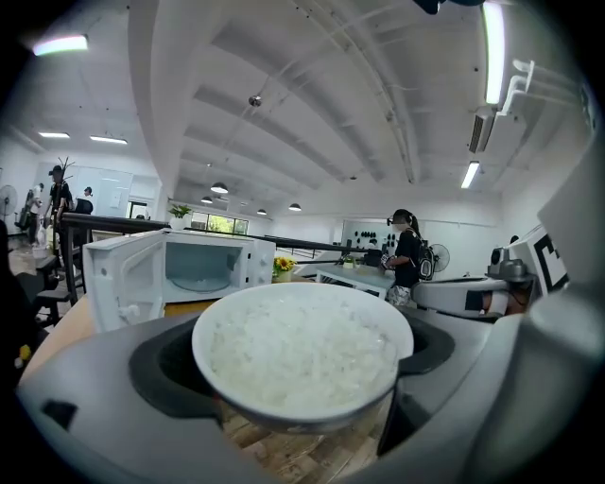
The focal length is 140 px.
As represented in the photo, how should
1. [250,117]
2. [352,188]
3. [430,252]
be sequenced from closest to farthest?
[430,252]
[250,117]
[352,188]

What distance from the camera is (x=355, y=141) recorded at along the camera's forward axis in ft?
10.16

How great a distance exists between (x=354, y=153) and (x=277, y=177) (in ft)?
10.70

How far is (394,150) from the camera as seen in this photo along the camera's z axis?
296.8cm

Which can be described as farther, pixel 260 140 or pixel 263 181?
pixel 263 181

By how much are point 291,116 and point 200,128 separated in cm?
249.9

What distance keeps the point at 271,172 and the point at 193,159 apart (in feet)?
9.53

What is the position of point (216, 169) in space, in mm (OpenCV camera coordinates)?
(-3221, -2784, 4576)

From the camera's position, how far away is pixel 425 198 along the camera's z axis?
3.60m

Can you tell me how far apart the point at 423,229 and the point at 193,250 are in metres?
5.30

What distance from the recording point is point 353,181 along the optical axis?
17.681ft

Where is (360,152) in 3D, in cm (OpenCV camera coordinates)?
(161.2, -252.3, 342.3)

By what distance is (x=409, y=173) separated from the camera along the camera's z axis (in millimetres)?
3369

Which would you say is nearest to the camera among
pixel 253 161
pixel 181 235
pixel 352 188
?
pixel 181 235

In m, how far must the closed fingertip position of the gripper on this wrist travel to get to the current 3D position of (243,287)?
0.54

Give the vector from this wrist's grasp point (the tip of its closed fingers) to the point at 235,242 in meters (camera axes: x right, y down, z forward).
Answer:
(-0.268, -0.057, 0.418)

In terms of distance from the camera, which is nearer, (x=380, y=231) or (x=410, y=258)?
(x=410, y=258)

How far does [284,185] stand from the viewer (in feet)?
20.49

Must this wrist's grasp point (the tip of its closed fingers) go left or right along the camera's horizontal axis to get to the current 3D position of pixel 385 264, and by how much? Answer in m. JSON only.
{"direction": "right", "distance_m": 0.949}

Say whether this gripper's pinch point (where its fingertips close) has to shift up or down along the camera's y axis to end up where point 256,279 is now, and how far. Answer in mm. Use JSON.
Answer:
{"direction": "down", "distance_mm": 99}

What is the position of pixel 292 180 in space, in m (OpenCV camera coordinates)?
(-0.420, -2.683, 5.744)

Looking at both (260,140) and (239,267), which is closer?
(239,267)

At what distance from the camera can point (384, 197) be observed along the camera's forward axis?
4586 mm

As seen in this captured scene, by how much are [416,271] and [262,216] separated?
22.315ft

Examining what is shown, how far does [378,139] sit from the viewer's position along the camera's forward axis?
2.78 m

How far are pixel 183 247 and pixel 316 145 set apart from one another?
13.894ft

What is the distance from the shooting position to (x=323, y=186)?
6166 millimetres
